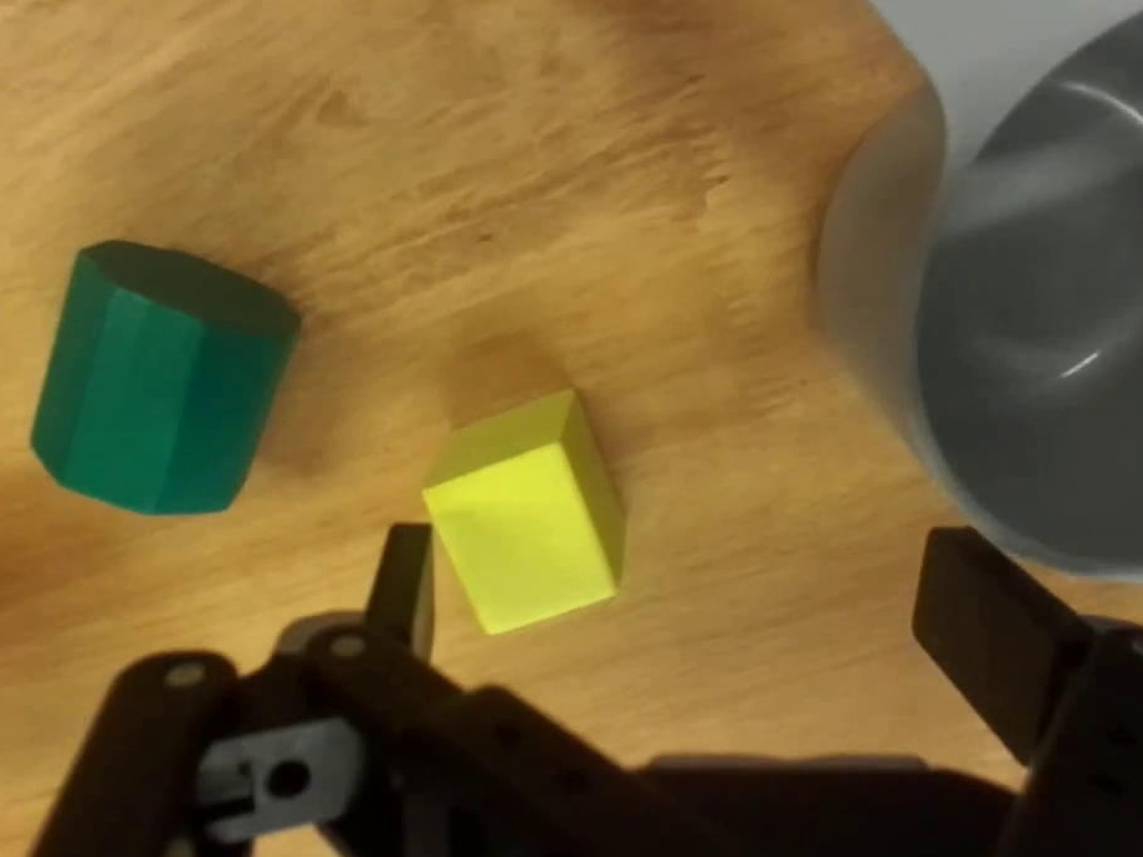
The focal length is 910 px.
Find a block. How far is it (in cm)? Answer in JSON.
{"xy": [178, 331], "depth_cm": 14.7}
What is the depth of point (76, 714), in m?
0.217
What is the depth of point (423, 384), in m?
0.189
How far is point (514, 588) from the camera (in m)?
0.173
